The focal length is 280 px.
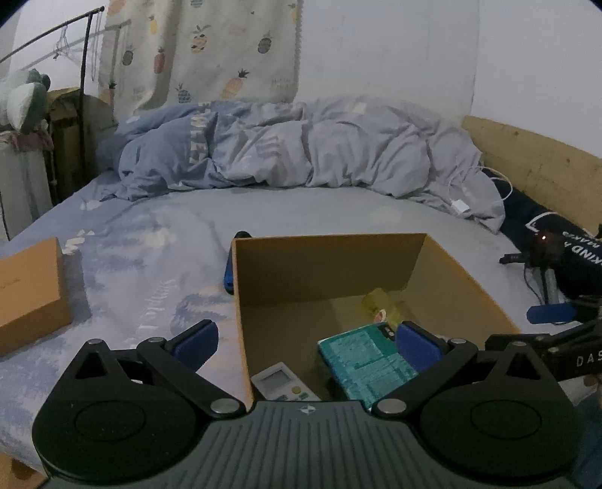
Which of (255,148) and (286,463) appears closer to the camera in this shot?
(286,463)

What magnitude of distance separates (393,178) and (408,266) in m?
0.59

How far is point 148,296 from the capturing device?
38.6cm

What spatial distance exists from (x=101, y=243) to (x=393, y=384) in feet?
2.06

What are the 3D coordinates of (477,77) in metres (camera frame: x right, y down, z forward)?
(0.995, -1.083, 1.200)

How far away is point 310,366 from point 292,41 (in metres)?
1.43

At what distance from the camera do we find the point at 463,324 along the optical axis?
1.097ft

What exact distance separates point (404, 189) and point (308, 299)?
662 millimetres

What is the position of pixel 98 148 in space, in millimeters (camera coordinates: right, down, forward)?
(-1014, -522, 977)

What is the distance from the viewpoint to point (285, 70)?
1161mm

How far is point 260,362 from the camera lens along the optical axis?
0.32 meters

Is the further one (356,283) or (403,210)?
(403,210)

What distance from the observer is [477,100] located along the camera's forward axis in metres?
1.25

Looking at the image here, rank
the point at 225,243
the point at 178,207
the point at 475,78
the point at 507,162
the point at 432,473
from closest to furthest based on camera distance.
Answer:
the point at 432,473 → the point at 225,243 → the point at 178,207 → the point at 507,162 → the point at 475,78

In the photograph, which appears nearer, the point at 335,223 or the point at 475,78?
the point at 335,223

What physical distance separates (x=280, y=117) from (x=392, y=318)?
1084 mm

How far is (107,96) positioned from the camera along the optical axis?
40.74 inches

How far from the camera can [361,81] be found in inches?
47.82

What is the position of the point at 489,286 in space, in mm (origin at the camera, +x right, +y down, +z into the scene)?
(382, 61, 514)

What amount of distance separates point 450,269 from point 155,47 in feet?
5.14

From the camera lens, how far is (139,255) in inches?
18.89

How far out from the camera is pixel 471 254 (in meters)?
0.64

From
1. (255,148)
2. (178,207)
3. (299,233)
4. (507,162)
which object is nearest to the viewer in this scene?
(299,233)
